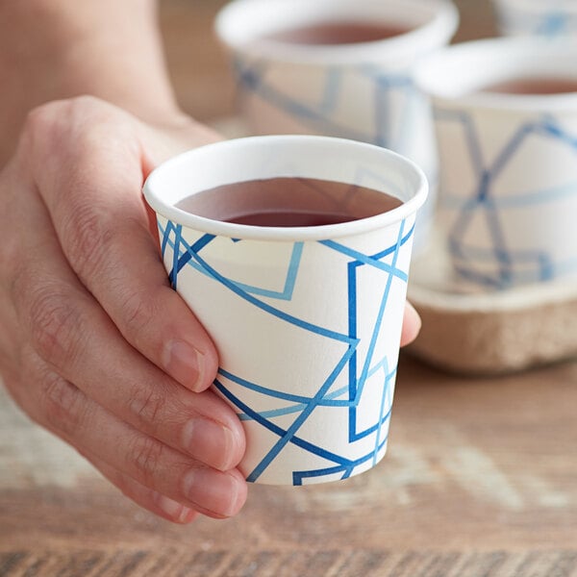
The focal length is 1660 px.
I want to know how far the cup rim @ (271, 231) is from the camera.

35.7 cm.

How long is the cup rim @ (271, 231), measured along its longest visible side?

6.3 cm.

